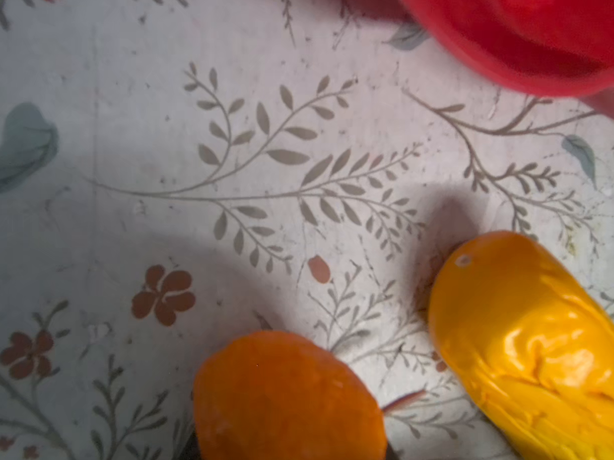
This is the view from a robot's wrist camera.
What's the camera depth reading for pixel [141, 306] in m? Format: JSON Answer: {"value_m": 0.09}
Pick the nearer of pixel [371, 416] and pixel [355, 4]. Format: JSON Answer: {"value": "pixel [371, 416]"}
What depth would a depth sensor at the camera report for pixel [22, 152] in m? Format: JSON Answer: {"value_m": 0.08}
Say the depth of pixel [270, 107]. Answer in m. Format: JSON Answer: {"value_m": 0.10}
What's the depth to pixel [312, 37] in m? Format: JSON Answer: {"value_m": 0.11}
